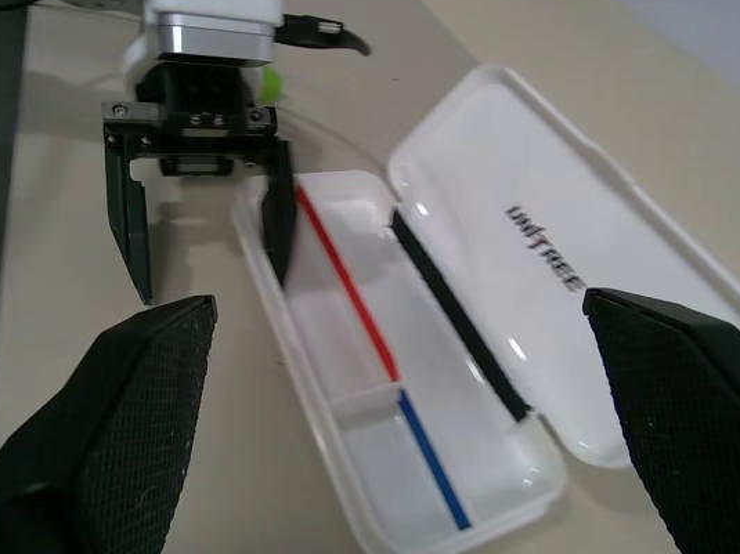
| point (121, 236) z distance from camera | 25 cm |
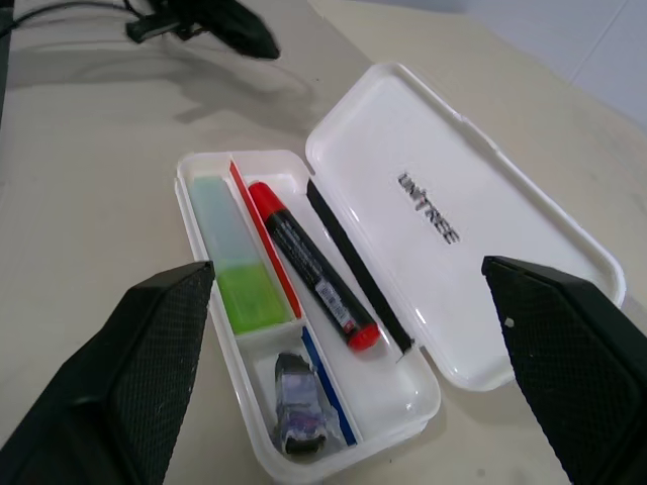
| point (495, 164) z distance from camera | 23 cm |
